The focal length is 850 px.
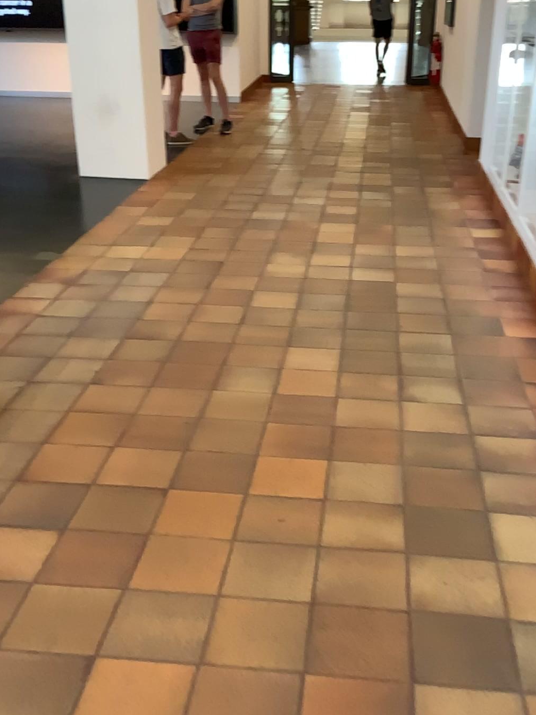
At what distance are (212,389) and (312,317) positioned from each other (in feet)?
2.95

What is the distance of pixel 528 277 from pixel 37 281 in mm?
2698

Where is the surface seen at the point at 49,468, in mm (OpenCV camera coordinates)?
(-725, 371, 2854)

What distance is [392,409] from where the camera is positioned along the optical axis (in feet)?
10.7

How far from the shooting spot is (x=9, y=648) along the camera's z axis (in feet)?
6.89

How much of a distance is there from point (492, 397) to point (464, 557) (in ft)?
3.53

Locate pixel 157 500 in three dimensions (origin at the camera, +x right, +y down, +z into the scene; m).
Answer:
(-0.35, 0.45, 2.69)

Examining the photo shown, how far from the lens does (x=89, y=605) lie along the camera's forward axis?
224cm

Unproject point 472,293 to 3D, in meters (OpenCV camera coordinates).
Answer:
(1.08, -0.34, 4.45)

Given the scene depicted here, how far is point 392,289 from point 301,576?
2427 millimetres

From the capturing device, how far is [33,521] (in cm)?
259

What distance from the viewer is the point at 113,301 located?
14.2 ft

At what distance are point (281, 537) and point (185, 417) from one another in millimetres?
821

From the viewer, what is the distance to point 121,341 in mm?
3863

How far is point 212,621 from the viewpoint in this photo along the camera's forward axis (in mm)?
2194

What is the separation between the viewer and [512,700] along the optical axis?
1944 mm

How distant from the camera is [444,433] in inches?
122
